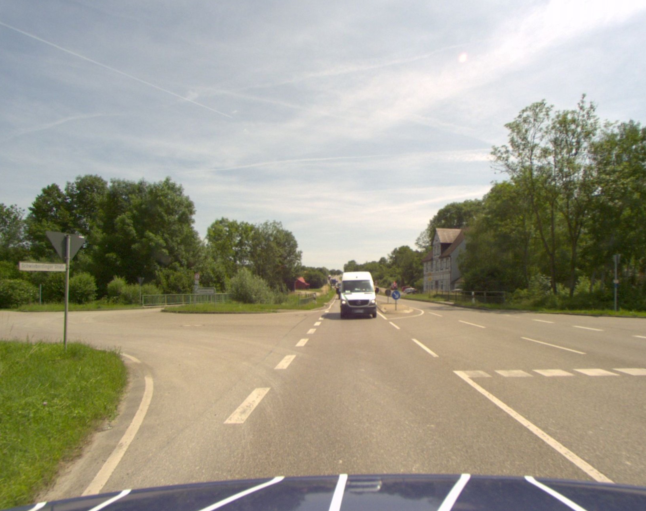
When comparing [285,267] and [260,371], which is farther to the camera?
[285,267]

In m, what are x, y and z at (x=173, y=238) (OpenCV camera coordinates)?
(-16.43, -1.68, 41.54)

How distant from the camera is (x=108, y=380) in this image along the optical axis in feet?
20.8

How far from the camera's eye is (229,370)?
774 centimetres

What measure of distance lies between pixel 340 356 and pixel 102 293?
38.7 meters

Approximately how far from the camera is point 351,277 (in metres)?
21.5

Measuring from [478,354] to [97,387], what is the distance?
7.87 metres

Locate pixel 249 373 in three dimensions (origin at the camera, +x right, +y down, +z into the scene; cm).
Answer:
(-150, 247, 741)

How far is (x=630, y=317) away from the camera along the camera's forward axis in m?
17.8

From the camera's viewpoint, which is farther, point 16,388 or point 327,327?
point 327,327

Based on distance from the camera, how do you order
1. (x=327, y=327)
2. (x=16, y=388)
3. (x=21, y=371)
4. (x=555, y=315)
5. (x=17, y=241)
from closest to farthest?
(x=16, y=388) < (x=21, y=371) < (x=327, y=327) < (x=555, y=315) < (x=17, y=241)

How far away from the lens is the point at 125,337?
45.1ft

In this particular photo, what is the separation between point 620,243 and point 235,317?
1035 inches

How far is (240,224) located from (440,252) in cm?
3997

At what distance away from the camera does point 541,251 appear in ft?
136

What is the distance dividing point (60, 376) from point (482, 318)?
17369 mm

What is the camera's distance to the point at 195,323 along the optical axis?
18.6m

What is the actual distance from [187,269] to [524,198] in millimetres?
35992

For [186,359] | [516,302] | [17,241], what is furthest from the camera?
[17,241]

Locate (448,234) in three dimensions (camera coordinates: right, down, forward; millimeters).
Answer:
(26094, -4211, 73913)

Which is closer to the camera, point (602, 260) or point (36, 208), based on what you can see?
point (602, 260)

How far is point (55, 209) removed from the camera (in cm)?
5553

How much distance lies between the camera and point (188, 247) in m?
44.9
